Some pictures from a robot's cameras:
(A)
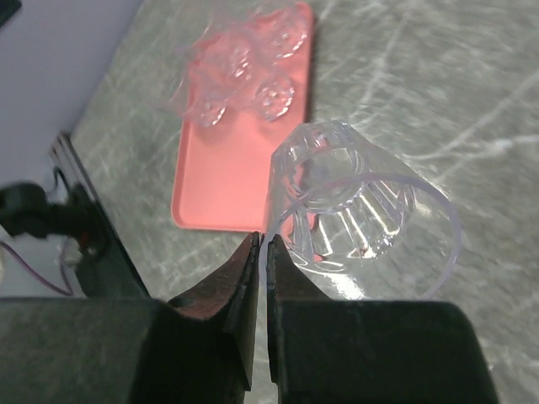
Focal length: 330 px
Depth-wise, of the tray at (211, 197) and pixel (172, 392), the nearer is pixel (172, 392).
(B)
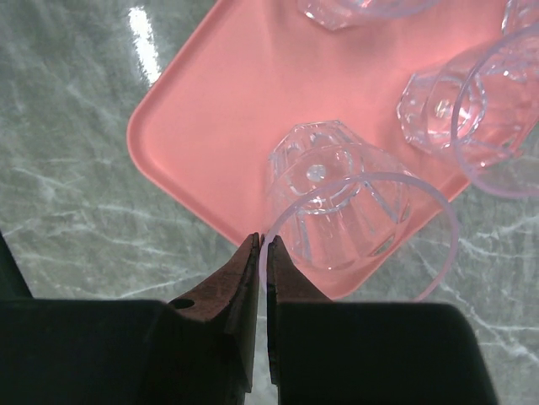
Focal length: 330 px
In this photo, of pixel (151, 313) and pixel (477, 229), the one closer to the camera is pixel (151, 313).
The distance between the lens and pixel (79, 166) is 25 centimetres.
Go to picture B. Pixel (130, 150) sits 23 centimetres from the camera.
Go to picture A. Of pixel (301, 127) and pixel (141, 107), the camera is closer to pixel (301, 127).
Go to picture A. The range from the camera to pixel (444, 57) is 33 centimetres.
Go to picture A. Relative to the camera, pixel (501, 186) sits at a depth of 28 centimetres.
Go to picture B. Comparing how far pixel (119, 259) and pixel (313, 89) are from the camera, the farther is pixel (119, 259).
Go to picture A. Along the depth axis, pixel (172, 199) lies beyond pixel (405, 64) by 15 centimetres.
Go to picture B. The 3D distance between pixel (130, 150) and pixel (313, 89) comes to 14 centimetres.
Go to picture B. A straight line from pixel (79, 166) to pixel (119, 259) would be 8 centimetres long.
